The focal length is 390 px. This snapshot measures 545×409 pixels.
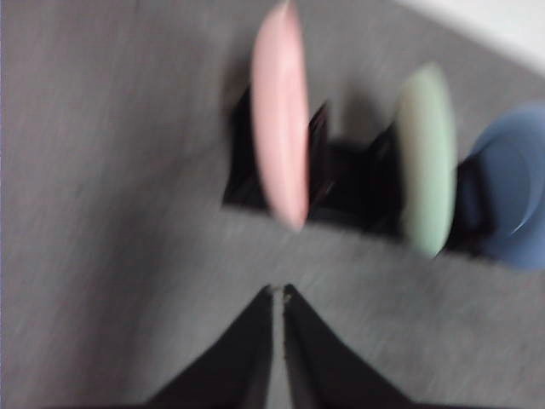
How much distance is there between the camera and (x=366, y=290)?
425 millimetres

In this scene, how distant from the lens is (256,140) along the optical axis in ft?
0.92

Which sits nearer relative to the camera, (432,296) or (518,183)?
(518,183)

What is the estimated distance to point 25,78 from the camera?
0.35 metres

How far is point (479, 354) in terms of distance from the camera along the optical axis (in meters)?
0.47

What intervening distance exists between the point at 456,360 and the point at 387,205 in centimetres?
19.8

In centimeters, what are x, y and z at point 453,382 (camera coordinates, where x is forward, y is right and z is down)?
(43.2, 19.4, 19.7)

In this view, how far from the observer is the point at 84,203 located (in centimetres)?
33.3

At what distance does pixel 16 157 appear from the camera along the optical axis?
1.058ft

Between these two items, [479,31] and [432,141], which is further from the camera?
[479,31]

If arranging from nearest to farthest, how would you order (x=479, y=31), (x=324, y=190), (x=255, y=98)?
(x=255, y=98), (x=324, y=190), (x=479, y=31)

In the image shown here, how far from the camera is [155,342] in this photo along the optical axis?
0.32m

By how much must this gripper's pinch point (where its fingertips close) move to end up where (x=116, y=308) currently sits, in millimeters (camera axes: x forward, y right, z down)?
(192, -133, 54)

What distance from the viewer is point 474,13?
2.424ft

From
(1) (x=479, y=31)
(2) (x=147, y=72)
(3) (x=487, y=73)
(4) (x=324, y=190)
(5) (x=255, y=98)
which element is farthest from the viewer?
(1) (x=479, y=31)

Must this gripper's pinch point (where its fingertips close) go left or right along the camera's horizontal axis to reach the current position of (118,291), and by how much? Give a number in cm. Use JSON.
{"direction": "left", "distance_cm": 13.3}

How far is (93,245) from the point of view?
0.32 metres

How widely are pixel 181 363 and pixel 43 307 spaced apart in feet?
0.38

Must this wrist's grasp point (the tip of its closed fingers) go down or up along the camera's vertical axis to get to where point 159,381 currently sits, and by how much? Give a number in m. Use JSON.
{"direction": "down", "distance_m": 0.111}

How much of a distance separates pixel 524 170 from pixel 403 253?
0.16 metres

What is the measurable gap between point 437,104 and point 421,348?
0.863 feet

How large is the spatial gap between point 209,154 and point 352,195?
6.79 inches

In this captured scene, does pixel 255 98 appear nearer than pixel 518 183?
Yes

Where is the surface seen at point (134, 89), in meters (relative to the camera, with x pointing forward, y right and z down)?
(0.391, -0.145, -0.116)

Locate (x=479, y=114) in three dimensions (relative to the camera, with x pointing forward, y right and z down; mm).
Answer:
(651, 335, -152)

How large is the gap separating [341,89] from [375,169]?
0.13 m

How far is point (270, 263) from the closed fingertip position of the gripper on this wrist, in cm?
26.7
